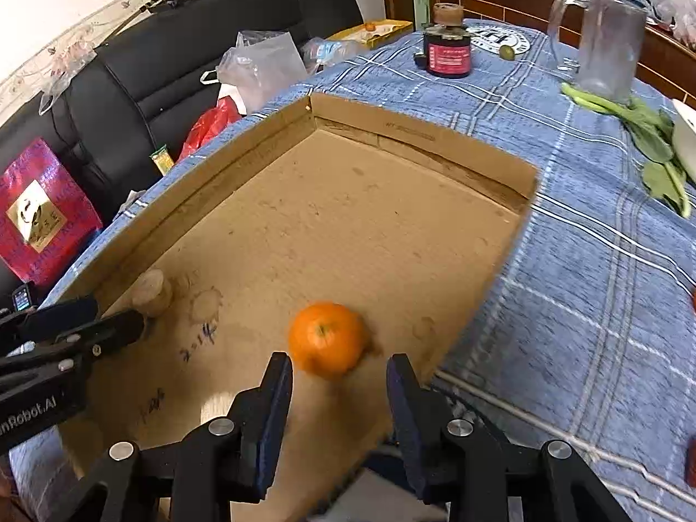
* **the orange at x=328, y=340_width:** 4 centimetres.
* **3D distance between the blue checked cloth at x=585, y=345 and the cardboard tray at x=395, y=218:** 14 centimetres.
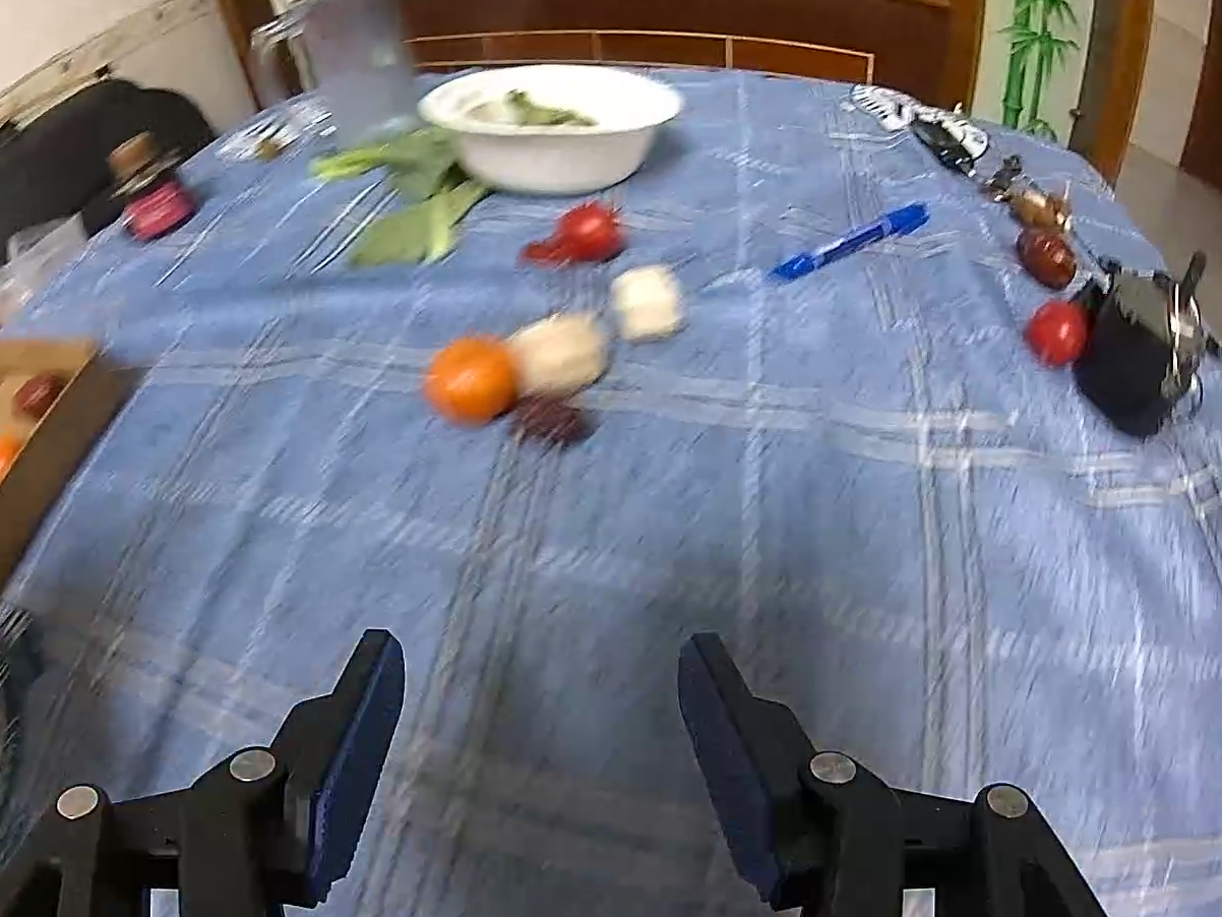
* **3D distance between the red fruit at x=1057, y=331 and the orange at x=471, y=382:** 26 centimetres.
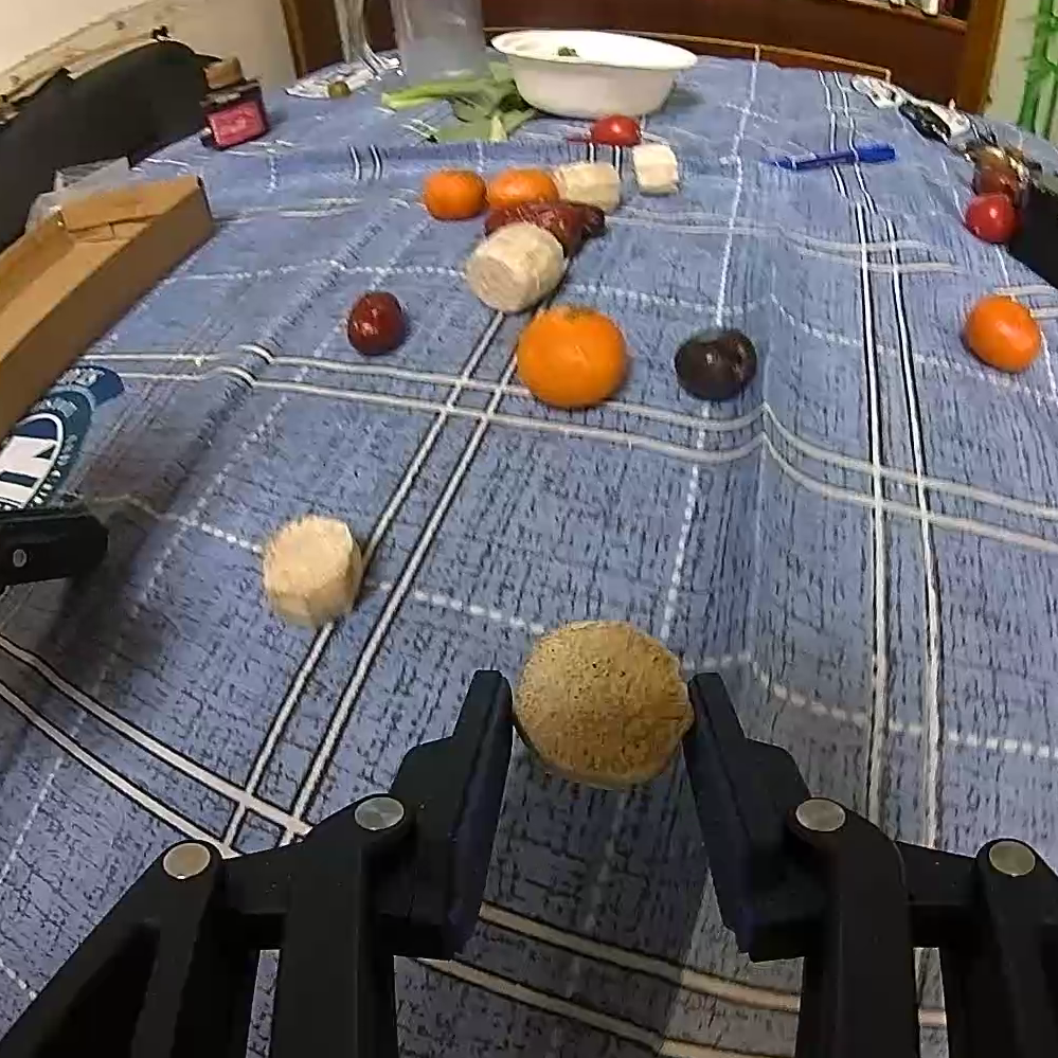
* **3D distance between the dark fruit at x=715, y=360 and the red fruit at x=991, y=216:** 24 centimetres.
